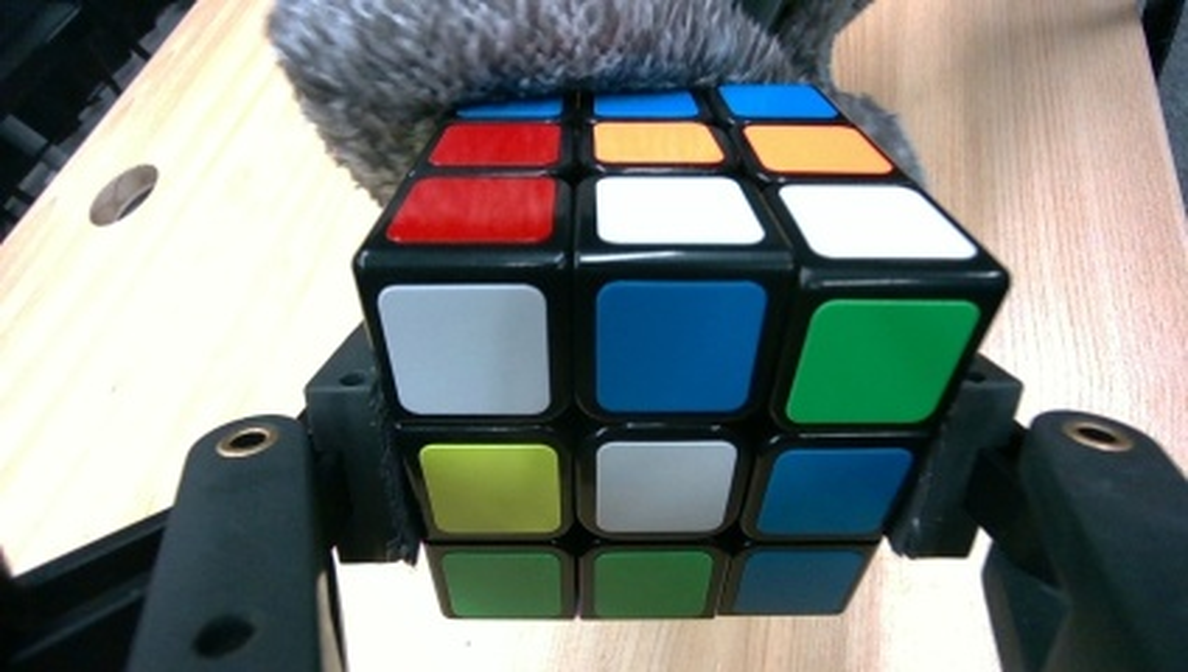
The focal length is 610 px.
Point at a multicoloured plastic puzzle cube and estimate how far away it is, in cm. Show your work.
Location: (673, 365)
Opposite edges: (379, 361), (975, 343)
Span in the image = √((975 - 379)² + (361 - 343)²) = 596 px
Actual span ≈ 6.5 cm
Distance from the camera = focal length · actual span / span in the image = 610 · 6.5 / 596 = 6.7 cm
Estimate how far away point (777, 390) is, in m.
0.07
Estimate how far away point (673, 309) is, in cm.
6.3
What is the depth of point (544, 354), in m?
0.07
